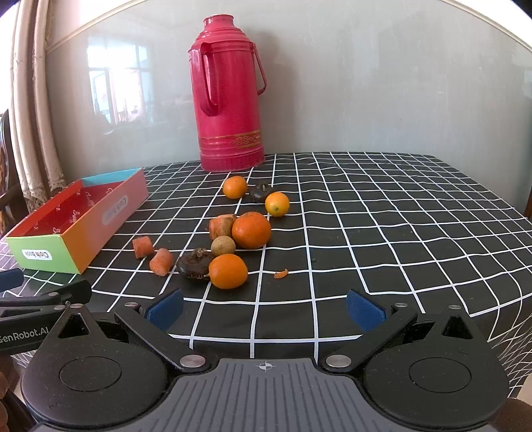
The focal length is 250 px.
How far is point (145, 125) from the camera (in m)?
0.610
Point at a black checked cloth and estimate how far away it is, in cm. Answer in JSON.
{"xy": [382, 232], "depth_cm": 27.8}
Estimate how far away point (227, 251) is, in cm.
24.3
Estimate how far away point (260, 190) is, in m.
0.363
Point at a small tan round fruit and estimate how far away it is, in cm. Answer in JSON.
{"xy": [223, 246], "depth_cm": 24.2}
